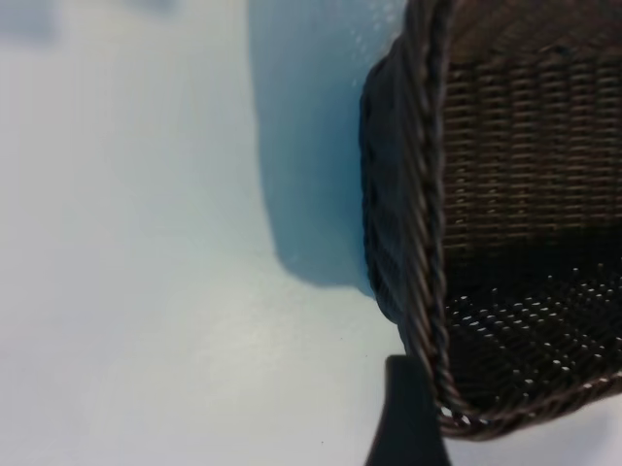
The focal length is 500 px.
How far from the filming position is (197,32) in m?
0.203

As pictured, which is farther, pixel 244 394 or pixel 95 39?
pixel 244 394

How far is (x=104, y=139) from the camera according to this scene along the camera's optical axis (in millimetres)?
200

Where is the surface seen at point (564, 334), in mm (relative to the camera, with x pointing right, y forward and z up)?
(126, 257, -58)

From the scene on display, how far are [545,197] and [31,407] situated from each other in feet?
0.912

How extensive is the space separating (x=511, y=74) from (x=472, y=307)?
0.125 m

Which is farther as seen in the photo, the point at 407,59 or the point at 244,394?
the point at 244,394

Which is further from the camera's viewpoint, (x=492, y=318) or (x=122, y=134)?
(x=492, y=318)

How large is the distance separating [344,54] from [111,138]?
10.8 cm

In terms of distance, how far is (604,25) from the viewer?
0.251 metres

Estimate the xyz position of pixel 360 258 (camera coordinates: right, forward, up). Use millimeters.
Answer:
(23, 268, -21)

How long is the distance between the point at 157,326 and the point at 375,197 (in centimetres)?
11.6

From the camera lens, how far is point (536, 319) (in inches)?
10.54

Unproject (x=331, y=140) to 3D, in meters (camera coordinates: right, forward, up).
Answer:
(0.007, 0.239, 0.038)

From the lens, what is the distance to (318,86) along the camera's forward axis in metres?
0.229

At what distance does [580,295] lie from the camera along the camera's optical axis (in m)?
0.285

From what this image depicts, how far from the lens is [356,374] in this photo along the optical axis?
29.1 centimetres

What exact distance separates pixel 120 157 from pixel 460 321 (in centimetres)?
18.6

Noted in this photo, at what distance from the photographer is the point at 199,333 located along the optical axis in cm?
24.3

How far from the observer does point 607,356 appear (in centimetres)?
24.3

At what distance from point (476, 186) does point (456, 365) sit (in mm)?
93
